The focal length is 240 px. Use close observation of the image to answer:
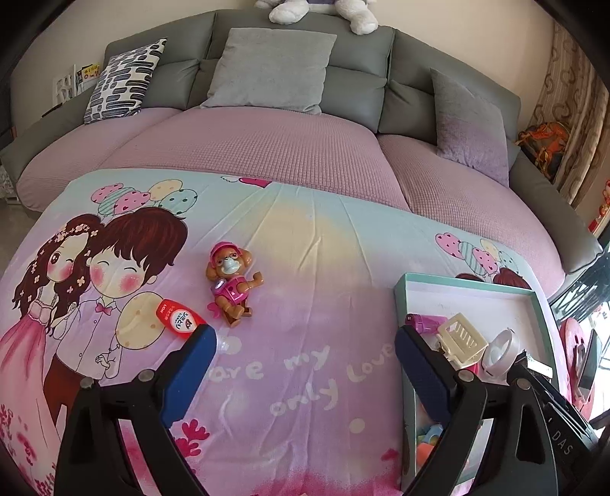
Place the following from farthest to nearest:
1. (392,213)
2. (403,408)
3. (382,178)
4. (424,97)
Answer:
1. (424,97)
2. (382,178)
3. (392,213)
4. (403,408)

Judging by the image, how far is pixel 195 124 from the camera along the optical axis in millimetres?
501

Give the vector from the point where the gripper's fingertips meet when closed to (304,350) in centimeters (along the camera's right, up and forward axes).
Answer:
(0.0, -4.5, 7.4)

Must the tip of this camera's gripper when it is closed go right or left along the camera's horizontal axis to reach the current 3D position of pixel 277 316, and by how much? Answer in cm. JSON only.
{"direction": "left", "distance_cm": 2.5}

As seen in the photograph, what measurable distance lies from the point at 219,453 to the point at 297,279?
0.189 m

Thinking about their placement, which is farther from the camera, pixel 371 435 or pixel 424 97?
pixel 424 97

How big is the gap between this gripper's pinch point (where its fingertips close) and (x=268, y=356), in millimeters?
88

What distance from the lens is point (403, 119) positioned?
0.719 m

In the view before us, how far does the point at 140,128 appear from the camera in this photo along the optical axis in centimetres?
54.1

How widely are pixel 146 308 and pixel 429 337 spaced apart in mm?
287

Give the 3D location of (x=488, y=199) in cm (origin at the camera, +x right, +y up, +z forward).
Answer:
(52.5, 18.0, 49.8)

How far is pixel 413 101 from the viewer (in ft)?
2.219

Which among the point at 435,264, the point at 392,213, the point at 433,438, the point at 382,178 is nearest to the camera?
the point at 433,438

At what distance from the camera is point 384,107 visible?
737mm

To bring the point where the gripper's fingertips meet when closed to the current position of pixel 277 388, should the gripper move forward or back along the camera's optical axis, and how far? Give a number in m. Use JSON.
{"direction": "forward", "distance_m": 0.049}

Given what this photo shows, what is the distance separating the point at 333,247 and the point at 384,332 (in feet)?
0.389

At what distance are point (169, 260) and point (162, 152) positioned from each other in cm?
33.5

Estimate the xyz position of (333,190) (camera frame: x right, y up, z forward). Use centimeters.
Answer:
(5.2, 13.1, 40.7)

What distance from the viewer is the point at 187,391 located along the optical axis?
0.074 meters

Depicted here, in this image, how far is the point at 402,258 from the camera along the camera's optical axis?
0.292 m

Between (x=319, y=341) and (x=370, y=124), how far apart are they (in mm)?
862

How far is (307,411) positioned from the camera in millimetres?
169

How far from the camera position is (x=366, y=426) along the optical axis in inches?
6.43

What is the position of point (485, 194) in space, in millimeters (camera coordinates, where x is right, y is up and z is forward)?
(541, 205, 522)

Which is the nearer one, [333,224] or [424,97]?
[333,224]

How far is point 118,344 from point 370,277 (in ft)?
0.936

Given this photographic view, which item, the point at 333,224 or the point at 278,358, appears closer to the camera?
the point at 278,358
